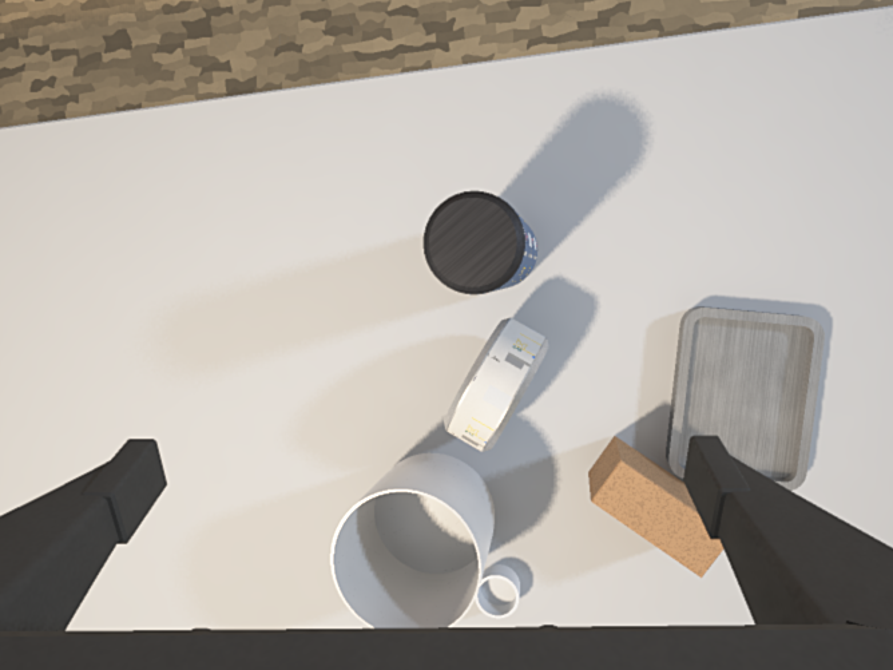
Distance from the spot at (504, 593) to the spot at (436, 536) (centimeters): 6.4
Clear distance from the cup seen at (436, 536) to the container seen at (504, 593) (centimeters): 0.9
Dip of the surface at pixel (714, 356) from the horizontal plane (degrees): 0
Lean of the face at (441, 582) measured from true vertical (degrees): 2
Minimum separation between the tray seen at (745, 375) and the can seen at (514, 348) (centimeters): 8.9
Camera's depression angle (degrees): 78
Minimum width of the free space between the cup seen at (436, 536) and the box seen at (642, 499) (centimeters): 7.1
